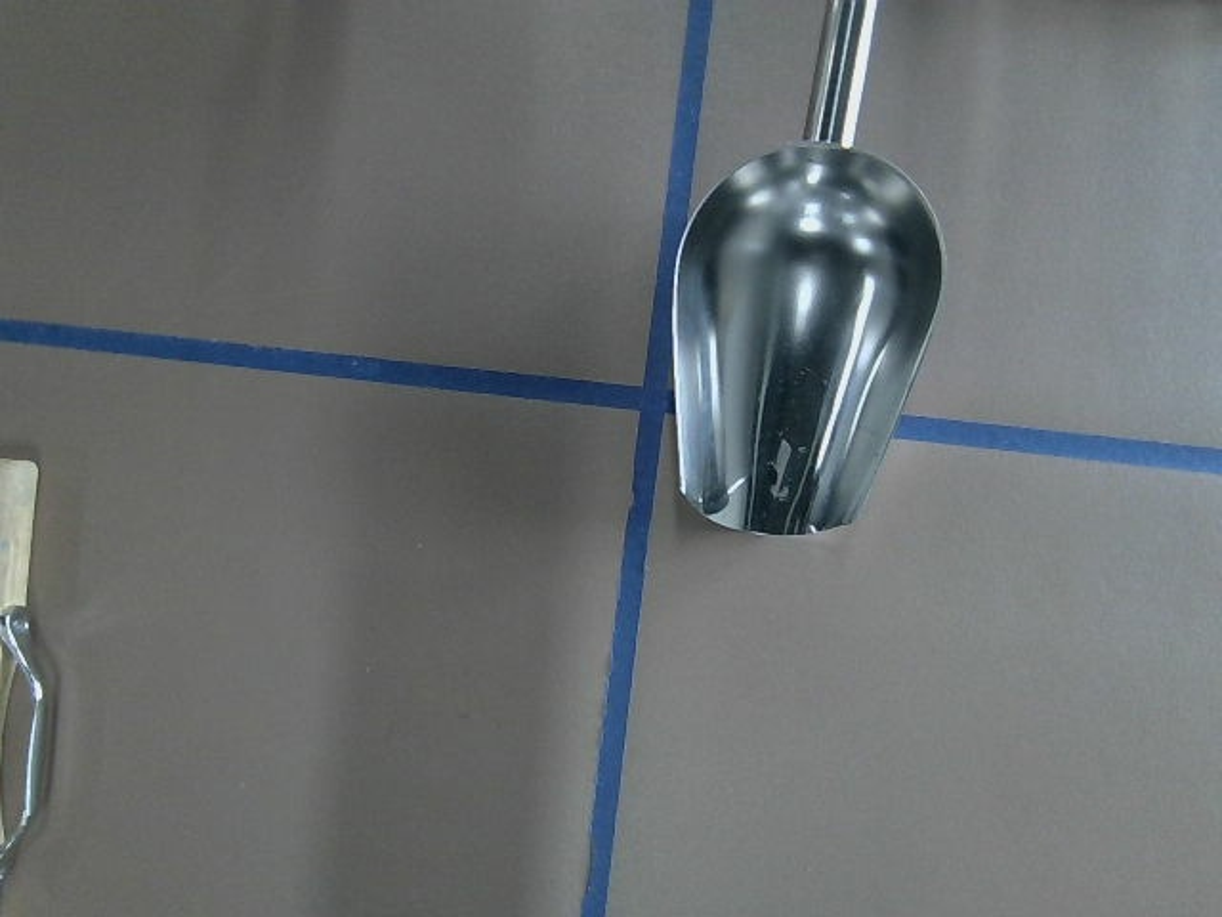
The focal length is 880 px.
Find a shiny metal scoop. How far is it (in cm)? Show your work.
Location: (814, 363)
Edges: (808, 104), (808, 533)
Apparent size = 533 - 104 = 429 px
True size ≈ 16.1 cm
Distance from the camera = focal length · true size / apparent size = 880 · 16.1 / 429 = 33.0 cm
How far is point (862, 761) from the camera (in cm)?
35.7
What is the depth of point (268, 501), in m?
0.37
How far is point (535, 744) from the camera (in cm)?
36.4
